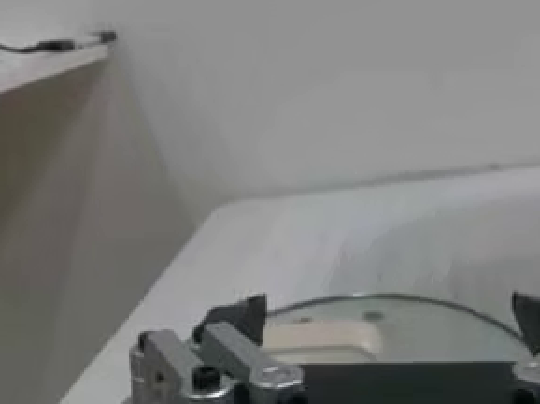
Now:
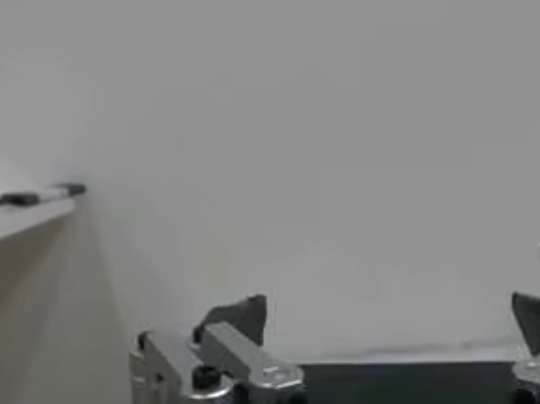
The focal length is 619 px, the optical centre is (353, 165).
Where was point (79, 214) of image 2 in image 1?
[112, 62]
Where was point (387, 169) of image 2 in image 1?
[410, 0]
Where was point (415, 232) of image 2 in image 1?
[440, 63]
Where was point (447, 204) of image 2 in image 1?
[472, 33]
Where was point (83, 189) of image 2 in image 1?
[114, 36]
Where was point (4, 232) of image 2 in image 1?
[45, 73]
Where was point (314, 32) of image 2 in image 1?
out of view
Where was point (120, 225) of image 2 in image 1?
[153, 72]
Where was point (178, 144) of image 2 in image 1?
out of view
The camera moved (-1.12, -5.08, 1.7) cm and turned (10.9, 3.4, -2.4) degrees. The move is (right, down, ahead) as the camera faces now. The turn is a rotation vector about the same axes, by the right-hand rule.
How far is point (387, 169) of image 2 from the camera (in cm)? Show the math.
Same point in image 1: (410, 0)
Lens distortion: small
With the camera's turn undone = (410, 0) rotated by (-10.9, -3.4, 2.4) degrees = (376, 123)
Parallax in y = 123 - 169 = -46 px
Pixels from centre = 123 - 165 = -42 px
Depth = (focal length × move down - pixels from centre × move ahead) / parallax = (619 × (-5.08) - (-42) × 1.7) / (-46) = (-3144.52 - (-71.4)) / (-46) = -3073.12 / (-46) = 66.8 cm
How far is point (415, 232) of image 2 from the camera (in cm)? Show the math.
Same point in image 1: (440, 63)
Lens distortion: small
With the camera's turn undone = (440, 63) rotated by (-10.9, -3.4, 2.4) degrees = (404, 185)
Parallax in y = 185 - 232 = -47 px
Pixels from centre = 185 - 165 = 20 px
Depth = (focal length × move down - pixels from centre × move ahead) / parallax = (619 × (-5.08) - 20 × 1.7) / (-47) = (-3144.52 - 34) / (-47) = -3178.52 / (-47) = 67.6 cm
